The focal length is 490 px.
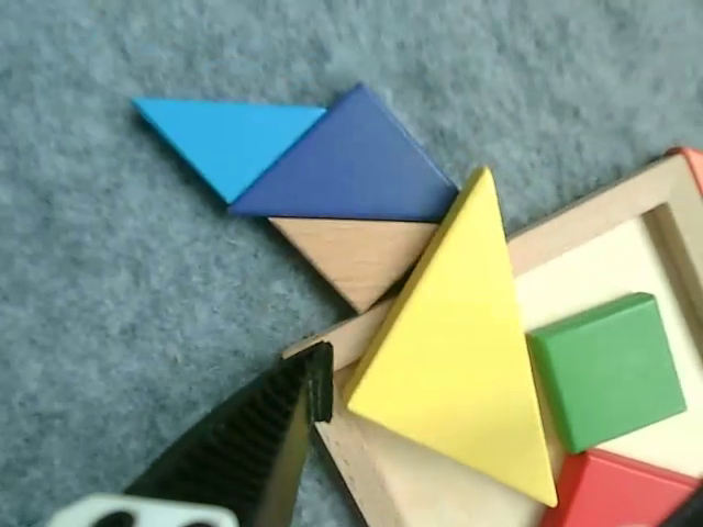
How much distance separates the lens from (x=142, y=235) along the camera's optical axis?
0.427ft

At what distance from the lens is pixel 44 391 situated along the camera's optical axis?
0.427 ft

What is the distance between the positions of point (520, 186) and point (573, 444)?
72 mm

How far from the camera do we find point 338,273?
5.01 inches

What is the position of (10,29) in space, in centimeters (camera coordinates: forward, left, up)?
(12.3, 8.9, 5.9)

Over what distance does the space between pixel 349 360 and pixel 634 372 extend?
0.076m

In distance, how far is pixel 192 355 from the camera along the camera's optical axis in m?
0.134

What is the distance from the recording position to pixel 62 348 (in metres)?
0.130

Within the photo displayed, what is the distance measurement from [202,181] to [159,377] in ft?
0.175

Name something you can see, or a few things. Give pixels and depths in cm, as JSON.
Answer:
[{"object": "yellow triangle", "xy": [455, 351], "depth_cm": 12.1}, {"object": "wooden tray", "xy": [583, 225], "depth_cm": 13.2}]

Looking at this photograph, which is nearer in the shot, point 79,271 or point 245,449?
point 245,449

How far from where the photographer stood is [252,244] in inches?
5.24

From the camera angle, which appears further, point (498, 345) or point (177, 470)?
point (498, 345)

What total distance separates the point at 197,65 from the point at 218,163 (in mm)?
28

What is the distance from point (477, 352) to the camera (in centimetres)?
12.2

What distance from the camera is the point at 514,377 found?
124 mm

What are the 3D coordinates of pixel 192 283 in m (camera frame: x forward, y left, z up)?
(0.132, 0.046, -0.005)
